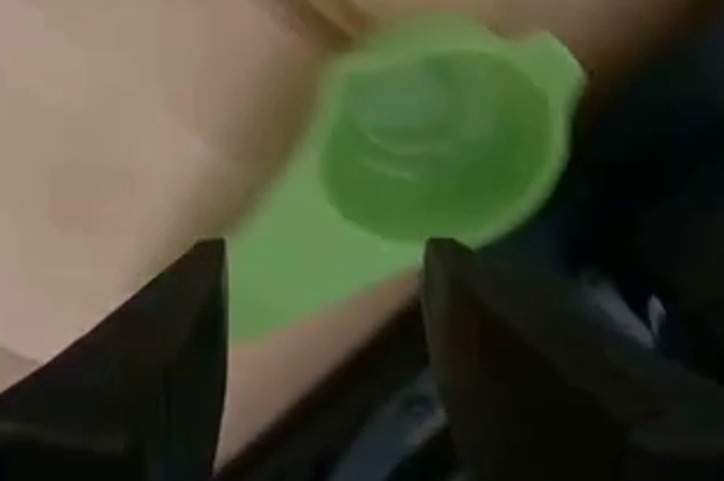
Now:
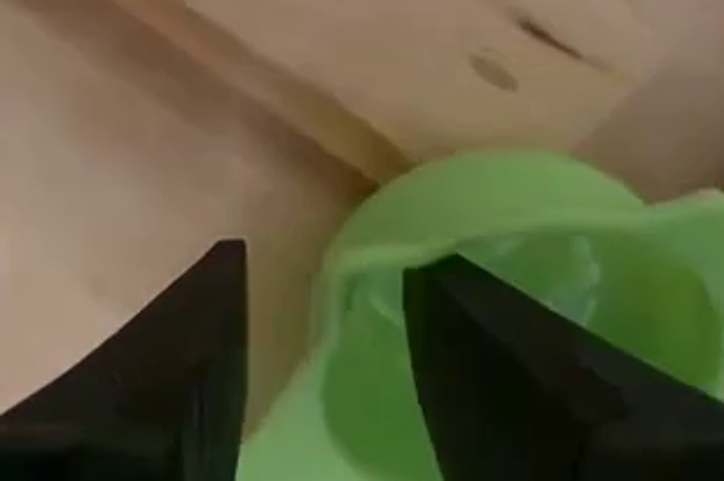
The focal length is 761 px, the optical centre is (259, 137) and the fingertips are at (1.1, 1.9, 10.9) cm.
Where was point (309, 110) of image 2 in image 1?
out of view
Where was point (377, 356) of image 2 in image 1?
[349, 145]
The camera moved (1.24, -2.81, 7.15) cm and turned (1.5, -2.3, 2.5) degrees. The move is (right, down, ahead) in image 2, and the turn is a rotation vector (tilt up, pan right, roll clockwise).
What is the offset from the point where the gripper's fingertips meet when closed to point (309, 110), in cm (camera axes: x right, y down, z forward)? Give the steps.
Same point in image 1: out of view, so can't triangulate
Depth ≈ 11.7 cm
Right of the camera = (x - centre x) × depth / focal length = (309 - 259) × 11.7 / 761 = 0.8 cm
Down from the camera = (y - centre y) × depth / focal length = (110 - 137) × 11.7 / 761 = -0.4 cm
Offset = (right, down, depth) - fingertips = (0.8, -0.4, 11.7) - (1.1, 1.9, 10.9) = (-0.3, -2.3, 0.8) cm
Between the fingers? no
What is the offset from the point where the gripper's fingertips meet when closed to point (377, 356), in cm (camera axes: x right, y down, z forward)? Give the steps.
Same point in image 1: (349, 145)
Lens distortion: small
Corrected for the turn = (349, 145) rotated by (-1.5, 2.3, -2.5) degrees = (381, 160)
Parallax in y = 160 - 356 = -196 px
Pixels from centre = 160 - 137 = 23 px
Depth = (focal length × move down - pixels from centre × move ahead) / parallax = (761 × (-2.81) - 23 × 7.15) / (-196) = (-2138.41 - 164.45) / (-196) = -2302.86 / (-196) = 11.7 cm
Right of the camera = (x - centre x) × depth / focal length = (377 - 259) × 11.7 / 761 = 1.8 cm
Down from the camera = (y - centre y) × depth / focal length = (356 - 137) × 11.7 / 761 = 3.4 cm
Offset = (right, down, depth) - fingertips = (1.8, 3.4, 11.7) - (1.1, 1.9, 10.9) = (0.7, 1.5, 0.8) cm
Between the fingers? maybe
